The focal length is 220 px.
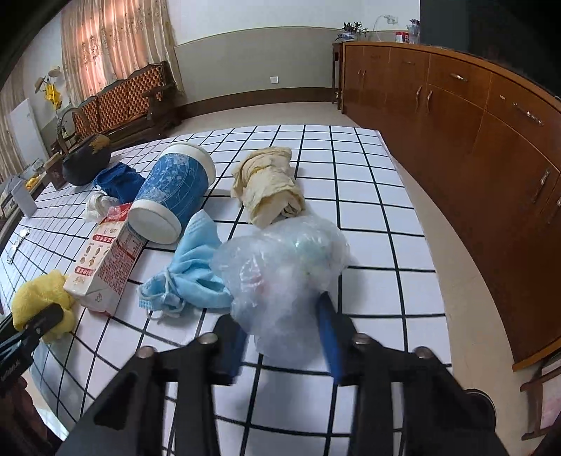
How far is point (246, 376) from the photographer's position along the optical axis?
0.11 m

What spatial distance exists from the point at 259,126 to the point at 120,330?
0.39 m

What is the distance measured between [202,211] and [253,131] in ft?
0.92

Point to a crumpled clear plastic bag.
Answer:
(284, 263)

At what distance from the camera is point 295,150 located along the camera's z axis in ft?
0.94

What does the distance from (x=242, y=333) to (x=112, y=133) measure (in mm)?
2399

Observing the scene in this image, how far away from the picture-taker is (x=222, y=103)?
6.719 ft

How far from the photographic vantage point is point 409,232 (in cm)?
17.2

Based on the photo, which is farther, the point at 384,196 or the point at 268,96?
the point at 268,96

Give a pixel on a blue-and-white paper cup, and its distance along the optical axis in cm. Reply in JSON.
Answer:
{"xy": [172, 189], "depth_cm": 16.2}

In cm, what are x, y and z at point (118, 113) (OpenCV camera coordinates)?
(-191.7, -150.4, 161.7)

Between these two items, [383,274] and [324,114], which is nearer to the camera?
[383,274]

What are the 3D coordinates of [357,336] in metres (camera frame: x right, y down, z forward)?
(0.030, 0.038, 0.077)

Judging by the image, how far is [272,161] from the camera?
193 mm

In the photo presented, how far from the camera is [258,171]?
18.1 cm

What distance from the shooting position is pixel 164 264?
169 mm

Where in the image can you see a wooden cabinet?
(473, 140)

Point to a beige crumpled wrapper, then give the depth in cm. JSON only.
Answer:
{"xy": [270, 185], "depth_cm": 16.1}

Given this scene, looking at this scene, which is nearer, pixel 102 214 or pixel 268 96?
pixel 102 214

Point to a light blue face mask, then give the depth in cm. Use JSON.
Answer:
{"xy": [189, 276], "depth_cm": 13.1}

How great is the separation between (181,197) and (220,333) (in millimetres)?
130

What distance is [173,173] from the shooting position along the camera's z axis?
16.6cm
